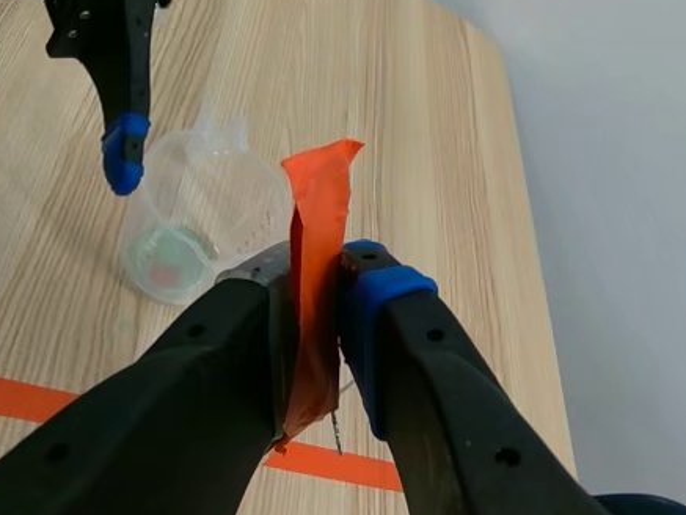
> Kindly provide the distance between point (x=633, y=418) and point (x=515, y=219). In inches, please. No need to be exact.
24 in
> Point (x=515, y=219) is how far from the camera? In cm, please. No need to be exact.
69 cm
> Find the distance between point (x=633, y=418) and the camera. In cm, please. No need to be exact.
109 cm
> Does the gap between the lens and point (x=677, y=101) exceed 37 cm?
yes
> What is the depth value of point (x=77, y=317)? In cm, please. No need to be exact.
38 cm
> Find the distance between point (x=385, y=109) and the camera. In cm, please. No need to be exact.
66 cm
